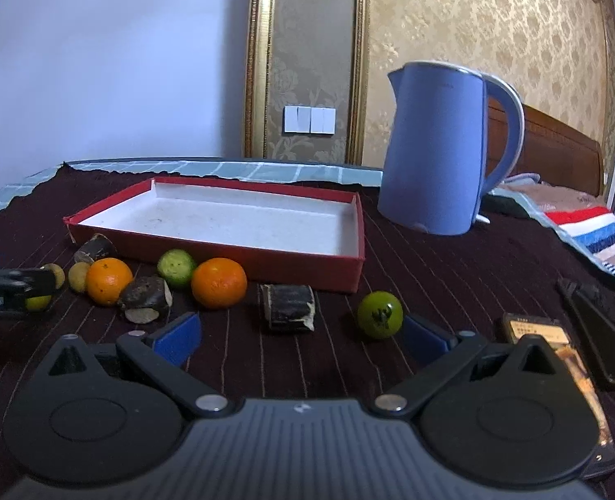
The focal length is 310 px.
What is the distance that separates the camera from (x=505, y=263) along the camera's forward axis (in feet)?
1.029

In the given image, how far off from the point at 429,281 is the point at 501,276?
0.318 feet

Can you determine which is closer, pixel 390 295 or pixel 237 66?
pixel 390 295

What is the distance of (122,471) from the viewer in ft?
0.108

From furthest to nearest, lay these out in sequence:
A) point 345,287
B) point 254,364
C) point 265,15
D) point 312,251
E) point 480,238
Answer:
point 265,15, point 480,238, point 312,251, point 345,287, point 254,364

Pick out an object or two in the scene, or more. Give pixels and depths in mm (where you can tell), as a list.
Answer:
- striped cloth (598, 235)
- blue electric kettle (438, 149): 349 mm
- black case (602, 337)
- shallow red box (245, 263): 249 mm

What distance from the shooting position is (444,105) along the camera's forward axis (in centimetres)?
32.5

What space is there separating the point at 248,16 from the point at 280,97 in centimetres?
31.4

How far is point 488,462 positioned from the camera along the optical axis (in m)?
0.036

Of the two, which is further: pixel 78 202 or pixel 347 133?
pixel 347 133

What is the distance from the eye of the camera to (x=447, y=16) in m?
0.887

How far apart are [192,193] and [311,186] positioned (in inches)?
7.85

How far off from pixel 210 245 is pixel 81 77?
1130mm

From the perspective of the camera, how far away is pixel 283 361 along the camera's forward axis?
18.4 centimetres

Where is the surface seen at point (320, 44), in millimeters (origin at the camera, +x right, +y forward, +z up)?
(44, 844, 678)

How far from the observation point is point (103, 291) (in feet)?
0.652

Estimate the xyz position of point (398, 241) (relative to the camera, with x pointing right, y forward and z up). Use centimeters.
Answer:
(10.9, 35.6, 1.0)

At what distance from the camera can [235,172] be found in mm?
616
